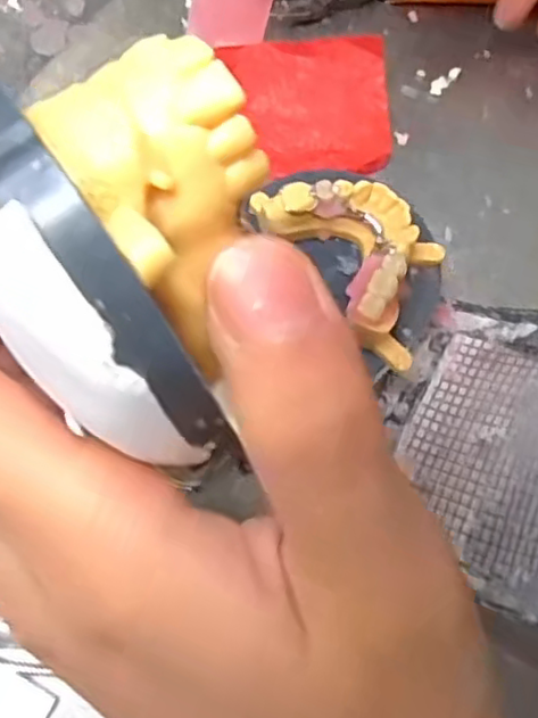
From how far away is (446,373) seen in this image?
24.0cm

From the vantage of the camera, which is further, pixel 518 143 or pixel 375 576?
pixel 518 143

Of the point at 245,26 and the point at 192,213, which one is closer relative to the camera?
the point at 192,213

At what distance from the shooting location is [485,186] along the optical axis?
272 millimetres

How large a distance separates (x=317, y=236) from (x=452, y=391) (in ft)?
0.209

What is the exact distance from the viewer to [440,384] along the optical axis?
23.9cm

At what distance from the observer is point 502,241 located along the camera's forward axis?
0.267 m

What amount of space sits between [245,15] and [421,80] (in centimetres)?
7.4

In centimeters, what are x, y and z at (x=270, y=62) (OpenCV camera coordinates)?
(0.1, -11.2, 26.2)

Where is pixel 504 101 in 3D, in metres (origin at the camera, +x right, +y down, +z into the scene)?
(0.092, -0.100, 0.279)

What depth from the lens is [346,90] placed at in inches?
10.27

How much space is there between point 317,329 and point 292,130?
0.592 ft

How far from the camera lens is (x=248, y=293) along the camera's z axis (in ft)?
0.330

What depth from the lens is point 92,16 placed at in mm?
271

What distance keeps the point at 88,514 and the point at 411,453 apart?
137mm

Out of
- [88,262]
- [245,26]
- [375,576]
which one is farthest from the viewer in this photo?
[245,26]

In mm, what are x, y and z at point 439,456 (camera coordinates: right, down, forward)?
(49, 27, 226)

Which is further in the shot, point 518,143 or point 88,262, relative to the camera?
point 518,143

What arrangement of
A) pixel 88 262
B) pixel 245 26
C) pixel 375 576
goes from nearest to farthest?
pixel 88 262 < pixel 375 576 < pixel 245 26

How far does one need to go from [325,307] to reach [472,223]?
0.595 ft

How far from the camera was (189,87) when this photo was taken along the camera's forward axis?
95mm

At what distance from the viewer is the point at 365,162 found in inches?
10.14
